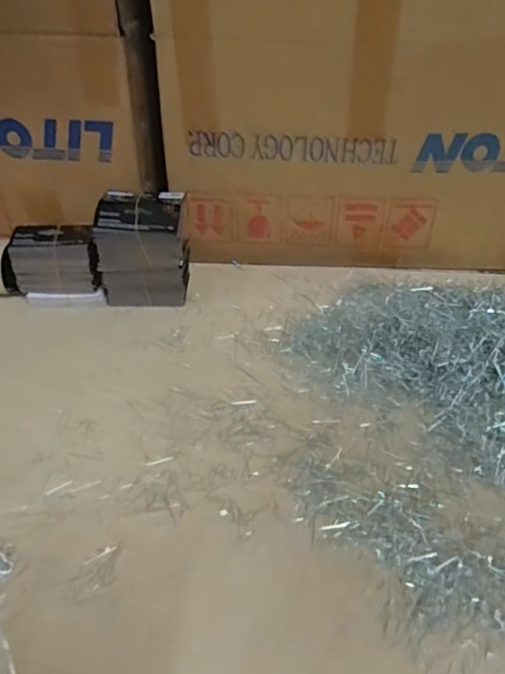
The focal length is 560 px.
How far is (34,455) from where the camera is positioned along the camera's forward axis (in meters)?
0.528

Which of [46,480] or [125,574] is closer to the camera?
[125,574]

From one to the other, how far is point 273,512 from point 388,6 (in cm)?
54.1

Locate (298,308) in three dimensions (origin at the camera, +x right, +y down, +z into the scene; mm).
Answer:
(60, -37, 731)

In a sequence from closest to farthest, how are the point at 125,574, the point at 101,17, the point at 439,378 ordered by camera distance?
the point at 125,574
the point at 439,378
the point at 101,17

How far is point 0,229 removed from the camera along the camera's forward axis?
2.756ft

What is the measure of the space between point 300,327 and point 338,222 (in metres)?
0.219

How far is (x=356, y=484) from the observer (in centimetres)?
50.6

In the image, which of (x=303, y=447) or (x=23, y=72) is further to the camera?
(x=23, y=72)

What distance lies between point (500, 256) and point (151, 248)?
503mm

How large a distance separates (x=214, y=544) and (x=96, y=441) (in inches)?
6.61

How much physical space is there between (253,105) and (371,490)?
0.484 meters

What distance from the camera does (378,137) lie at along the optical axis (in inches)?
28.09

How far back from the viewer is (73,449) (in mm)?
536

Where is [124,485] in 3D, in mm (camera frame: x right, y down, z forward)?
(-115, 134, 504)

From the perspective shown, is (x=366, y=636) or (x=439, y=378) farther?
(x=439, y=378)

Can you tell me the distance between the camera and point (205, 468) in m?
0.518

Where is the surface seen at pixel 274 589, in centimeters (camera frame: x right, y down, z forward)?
(1.7, 18.9, 41.7)

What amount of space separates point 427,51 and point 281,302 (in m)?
0.339

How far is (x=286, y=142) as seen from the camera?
72.9 centimetres

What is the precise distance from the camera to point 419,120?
70.0 centimetres

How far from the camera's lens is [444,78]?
67.0cm

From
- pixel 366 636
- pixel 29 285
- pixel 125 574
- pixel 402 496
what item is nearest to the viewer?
pixel 366 636
